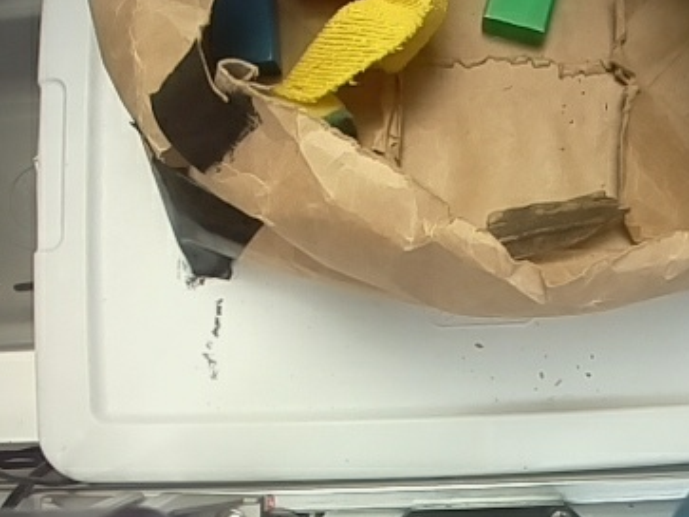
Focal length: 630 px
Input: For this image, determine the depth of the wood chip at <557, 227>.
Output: 11.1 inches
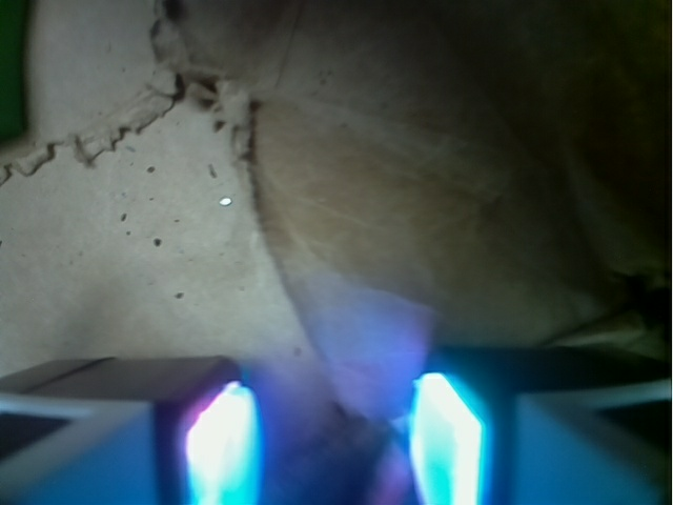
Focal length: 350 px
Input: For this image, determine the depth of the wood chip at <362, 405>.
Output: 2.7 inches
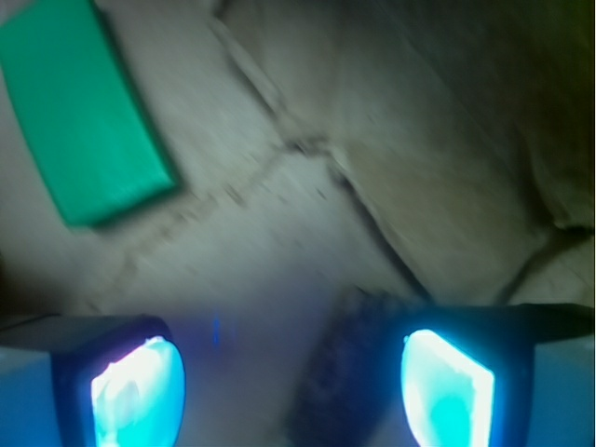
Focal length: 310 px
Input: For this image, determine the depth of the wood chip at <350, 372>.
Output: 4.0 inches
